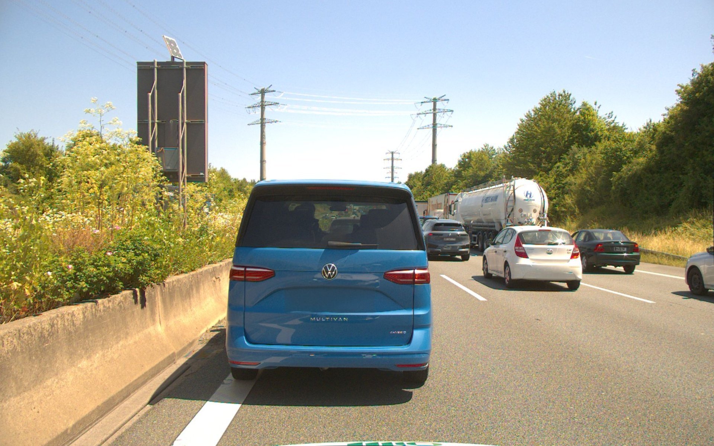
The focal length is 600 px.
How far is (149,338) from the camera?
20.6 ft

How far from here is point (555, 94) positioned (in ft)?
233

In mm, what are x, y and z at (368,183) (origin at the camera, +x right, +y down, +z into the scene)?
(48, -284, 5017)

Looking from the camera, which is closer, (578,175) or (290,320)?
(290,320)

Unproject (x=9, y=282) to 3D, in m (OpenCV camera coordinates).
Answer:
(-2.56, 0.43, 4.35)

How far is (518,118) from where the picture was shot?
2938 inches

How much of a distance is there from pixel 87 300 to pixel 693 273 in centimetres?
1331

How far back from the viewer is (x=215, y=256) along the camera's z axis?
959 centimetres

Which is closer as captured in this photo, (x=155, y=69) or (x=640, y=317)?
(x=640, y=317)

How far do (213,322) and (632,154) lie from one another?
45.1 meters

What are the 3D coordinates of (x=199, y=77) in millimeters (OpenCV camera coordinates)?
(-2970, -2472, 10928)

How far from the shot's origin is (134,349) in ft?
18.9

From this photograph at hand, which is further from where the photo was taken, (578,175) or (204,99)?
(578,175)

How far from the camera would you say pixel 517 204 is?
2982 cm

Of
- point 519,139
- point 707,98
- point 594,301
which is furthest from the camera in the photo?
point 519,139

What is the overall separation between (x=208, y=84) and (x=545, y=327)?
281 inches

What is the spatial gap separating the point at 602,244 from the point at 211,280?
1449 centimetres

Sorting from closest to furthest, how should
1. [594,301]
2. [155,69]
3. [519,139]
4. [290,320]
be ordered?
[290,320], [155,69], [594,301], [519,139]

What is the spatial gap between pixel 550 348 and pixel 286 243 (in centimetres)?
400

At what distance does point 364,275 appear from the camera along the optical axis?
16.4 ft

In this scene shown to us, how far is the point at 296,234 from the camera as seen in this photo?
16.8 feet

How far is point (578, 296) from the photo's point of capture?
1290cm

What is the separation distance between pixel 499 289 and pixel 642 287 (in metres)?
3.91
